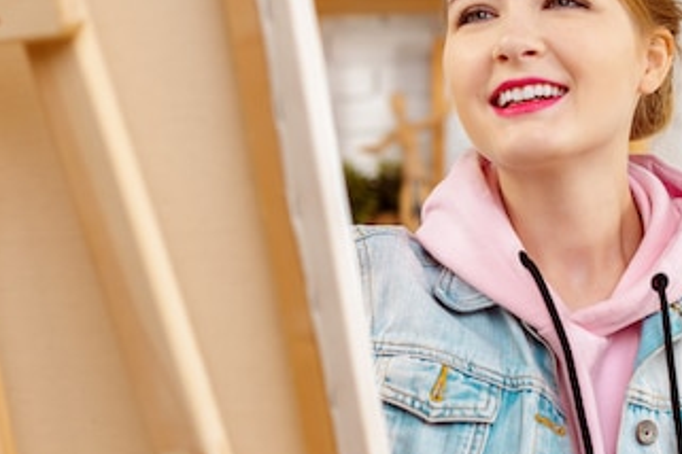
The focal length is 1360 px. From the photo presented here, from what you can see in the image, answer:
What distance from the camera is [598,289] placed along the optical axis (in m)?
1.54

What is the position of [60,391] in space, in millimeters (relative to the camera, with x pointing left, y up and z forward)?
(195, -115, 964)

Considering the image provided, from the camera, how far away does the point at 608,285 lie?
1.55 metres

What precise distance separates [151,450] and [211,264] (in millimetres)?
146

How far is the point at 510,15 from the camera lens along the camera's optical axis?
146 cm

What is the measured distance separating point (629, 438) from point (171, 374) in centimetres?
69

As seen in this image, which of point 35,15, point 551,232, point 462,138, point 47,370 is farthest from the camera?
point 462,138

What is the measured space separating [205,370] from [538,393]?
1.98 feet

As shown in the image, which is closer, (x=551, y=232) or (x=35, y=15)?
(x=35, y=15)

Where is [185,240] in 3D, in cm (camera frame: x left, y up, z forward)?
(10, -1, 90)

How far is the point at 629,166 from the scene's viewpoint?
1662 mm

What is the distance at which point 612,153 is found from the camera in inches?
60.3

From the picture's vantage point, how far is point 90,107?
84 centimetres

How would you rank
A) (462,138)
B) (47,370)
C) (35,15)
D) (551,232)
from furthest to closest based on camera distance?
(462,138), (551,232), (47,370), (35,15)

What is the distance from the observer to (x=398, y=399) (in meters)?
1.45

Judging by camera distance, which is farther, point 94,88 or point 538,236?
point 538,236

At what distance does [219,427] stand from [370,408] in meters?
0.10

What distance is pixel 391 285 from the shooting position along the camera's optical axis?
4.99 feet

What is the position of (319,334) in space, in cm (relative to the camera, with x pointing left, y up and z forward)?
(1, -7, 88)

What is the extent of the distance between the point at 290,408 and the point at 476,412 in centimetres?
56

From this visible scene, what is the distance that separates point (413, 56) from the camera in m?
3.28

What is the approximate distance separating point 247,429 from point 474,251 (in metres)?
0.63

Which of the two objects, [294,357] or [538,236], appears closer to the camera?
[294,357]
